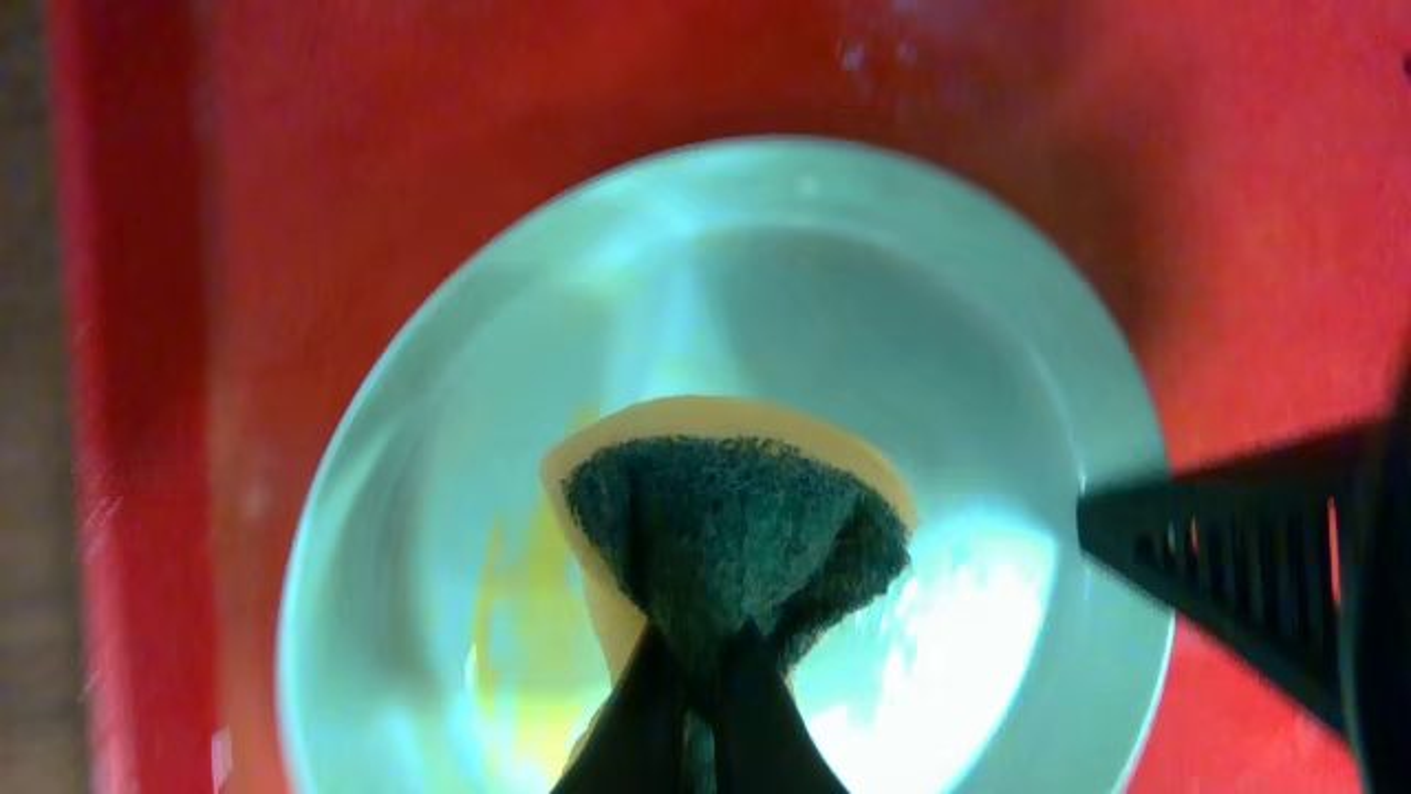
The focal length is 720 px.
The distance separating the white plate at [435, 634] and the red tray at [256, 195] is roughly 9.1 cm.
